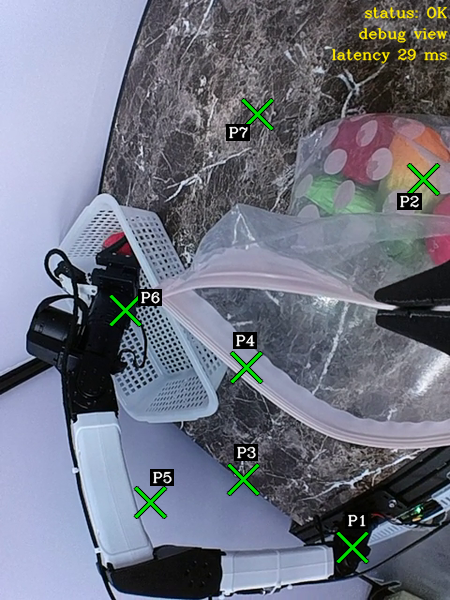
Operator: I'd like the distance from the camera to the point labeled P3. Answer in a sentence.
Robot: Seen from the camera, the point labeled P3 lies at a depth of 62.6 centimetres.
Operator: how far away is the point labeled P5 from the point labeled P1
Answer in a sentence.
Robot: The distance from the point labeled P1 to the point labeled P5 is 41.3 centimetres.
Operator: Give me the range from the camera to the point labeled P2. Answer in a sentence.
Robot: Along the camera's viewing axis, the point labeled P2 is 17.7 centimetres out.
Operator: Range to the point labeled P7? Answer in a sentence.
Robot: The z-distance from the camera to the point labeled P7 is 34.5 centimetres.
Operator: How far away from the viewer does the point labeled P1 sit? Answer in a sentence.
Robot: In this image, the depth of the point labeled P1 is roughly 37.7 centimetres.
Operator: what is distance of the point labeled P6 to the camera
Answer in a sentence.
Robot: The distance between the lens and the point labeled P6 is 44.4 centimetres.
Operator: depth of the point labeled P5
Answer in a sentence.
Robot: The point labeled P5 lies at roughly 58.2 centimetres from the camera.
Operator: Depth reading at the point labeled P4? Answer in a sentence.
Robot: From where the picture was taken, the point labeled P4 is about 14.7 centimetres away.
